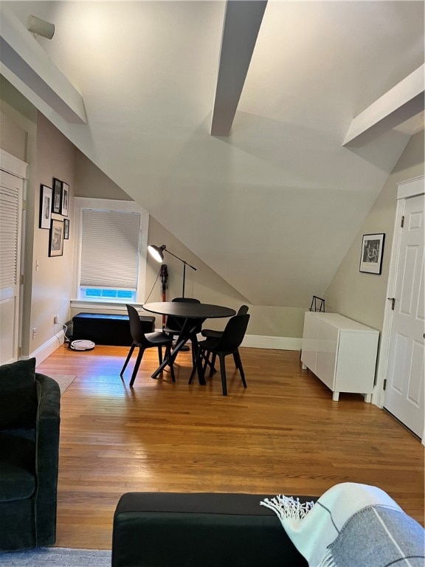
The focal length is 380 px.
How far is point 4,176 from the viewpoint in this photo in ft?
11.6

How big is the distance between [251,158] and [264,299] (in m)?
2.41

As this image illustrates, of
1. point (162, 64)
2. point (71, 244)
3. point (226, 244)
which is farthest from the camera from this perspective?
point (71, 244)

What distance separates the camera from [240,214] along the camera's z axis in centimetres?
425

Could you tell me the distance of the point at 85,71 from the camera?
3172 mm

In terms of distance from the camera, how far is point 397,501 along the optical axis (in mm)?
2260

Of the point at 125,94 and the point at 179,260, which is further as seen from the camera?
the point at 179,260

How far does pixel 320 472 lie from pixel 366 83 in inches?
118

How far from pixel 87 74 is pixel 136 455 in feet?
9.98

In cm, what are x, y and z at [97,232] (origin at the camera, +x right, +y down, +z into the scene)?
(-172, -75, 564)

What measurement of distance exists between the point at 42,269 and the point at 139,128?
6.70 ft

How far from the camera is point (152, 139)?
11.7 feet

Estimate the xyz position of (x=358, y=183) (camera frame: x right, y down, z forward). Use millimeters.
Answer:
(1491, -1018, 3854)

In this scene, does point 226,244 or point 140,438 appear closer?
point 140,438

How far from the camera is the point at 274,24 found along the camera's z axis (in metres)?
2.83

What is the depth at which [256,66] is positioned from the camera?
9.99 ft

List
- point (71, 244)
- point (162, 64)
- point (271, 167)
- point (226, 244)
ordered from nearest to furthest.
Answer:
point (162, 64), point (271, 167), point (226, 244), point (71, 244)

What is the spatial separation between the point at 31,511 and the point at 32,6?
3.09m

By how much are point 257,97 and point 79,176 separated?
328 cm

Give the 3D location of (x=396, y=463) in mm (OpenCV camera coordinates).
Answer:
(1322, 1291, 2719)

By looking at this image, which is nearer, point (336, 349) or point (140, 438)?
point (140, 438)

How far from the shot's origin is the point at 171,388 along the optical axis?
3861 millimetres

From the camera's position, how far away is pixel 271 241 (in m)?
4.54
